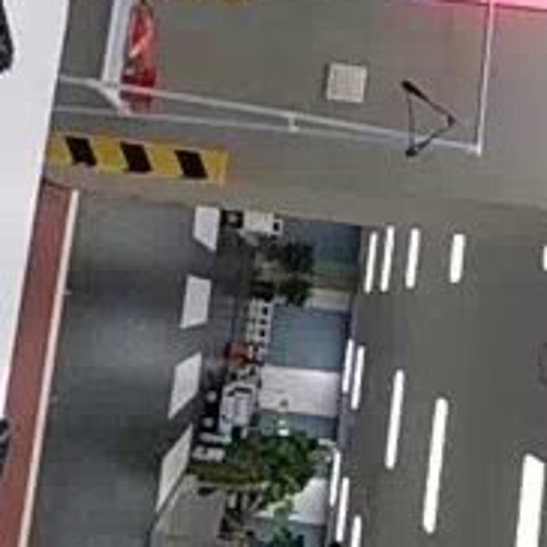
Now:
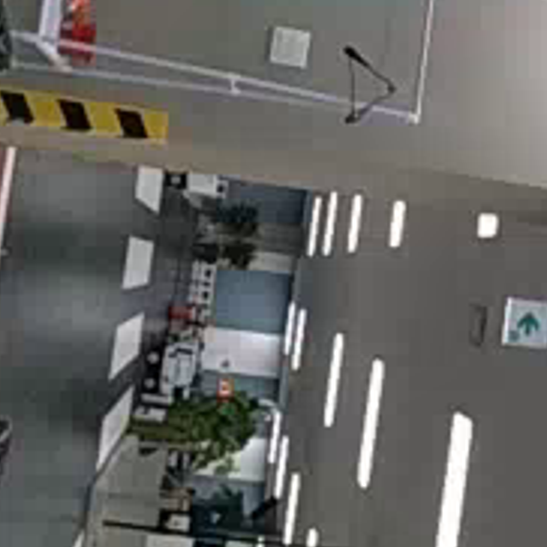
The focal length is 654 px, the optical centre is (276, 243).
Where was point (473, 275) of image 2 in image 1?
[540, 309]
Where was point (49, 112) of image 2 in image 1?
[111, 155]
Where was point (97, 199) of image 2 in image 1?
[155, 239]
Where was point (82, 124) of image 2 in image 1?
[143, 166]
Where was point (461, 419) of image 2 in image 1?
[532, 462]
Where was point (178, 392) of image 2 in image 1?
[237, 431]
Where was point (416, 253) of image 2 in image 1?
[478, 288]
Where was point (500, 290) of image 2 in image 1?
out of view
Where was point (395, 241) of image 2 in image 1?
[455, 276]
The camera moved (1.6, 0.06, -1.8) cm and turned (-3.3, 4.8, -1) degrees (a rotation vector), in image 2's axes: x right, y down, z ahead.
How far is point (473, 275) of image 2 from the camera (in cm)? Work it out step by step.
Same point in image 1: (540, 309)
Lens distortion: small
Without the rotation = (540, 309) rotated by (3.3, -4.8, 1) degrees = (476, 274)
Disparity in x = 476 − 473 = 3 px, too small to triangulate
Depth ≈ 445.7 cm
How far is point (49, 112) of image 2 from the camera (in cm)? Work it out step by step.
Same point in image 1: (111, 155)
Lens distortion: small
Without the rotation = (111, 155) rotated by (3.3, -4.8, 1) degrees = (51, 110)
Disparity in x = 51 − 49 = 2 px, too small to triangulate
Depth ≈ 212.0 cm
